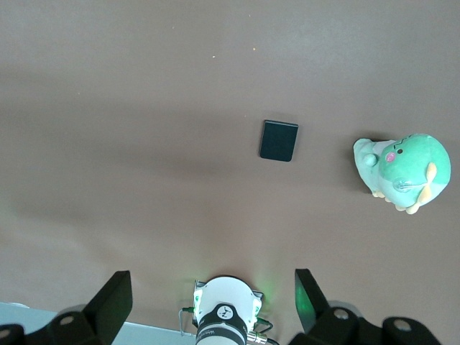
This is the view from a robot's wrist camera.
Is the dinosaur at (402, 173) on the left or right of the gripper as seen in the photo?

right

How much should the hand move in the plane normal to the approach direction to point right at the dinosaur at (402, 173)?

right by 0.289 m, then up by 0.027 m

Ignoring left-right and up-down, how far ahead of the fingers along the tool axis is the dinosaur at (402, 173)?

0.285 m

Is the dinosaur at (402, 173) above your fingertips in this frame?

yes

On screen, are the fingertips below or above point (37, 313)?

above

